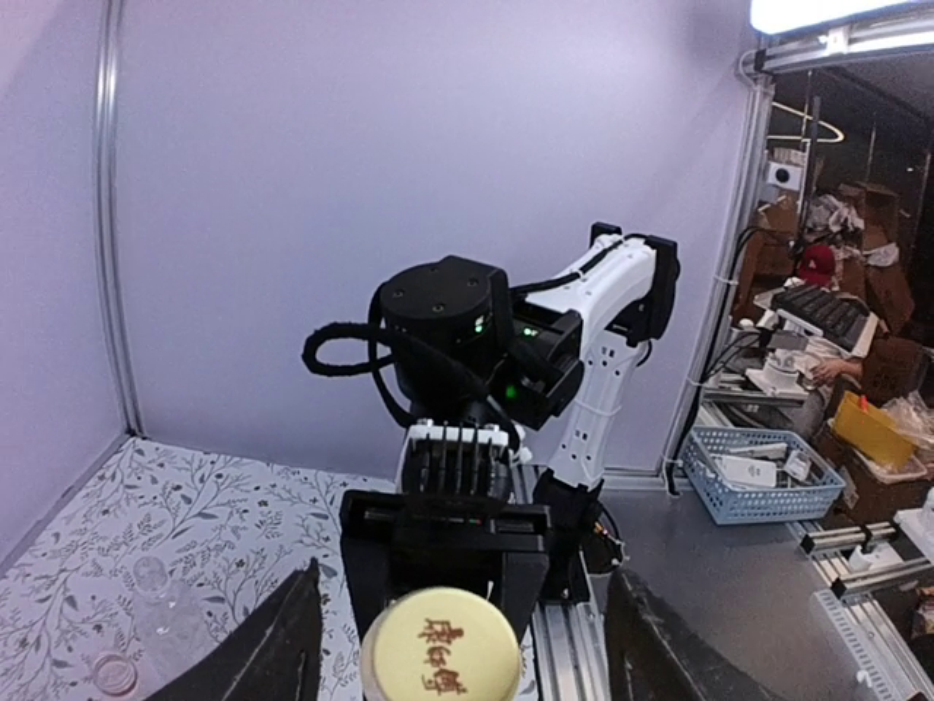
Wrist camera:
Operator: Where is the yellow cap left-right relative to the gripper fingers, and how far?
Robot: Left: 0.004 metres
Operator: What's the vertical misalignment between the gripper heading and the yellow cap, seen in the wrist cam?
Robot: Down: 0.006 metres
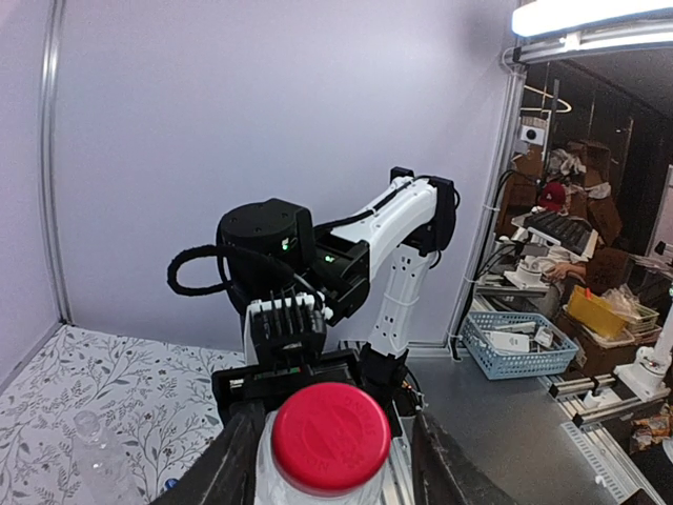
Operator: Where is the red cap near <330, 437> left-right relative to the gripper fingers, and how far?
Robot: Left: 0.001 metres
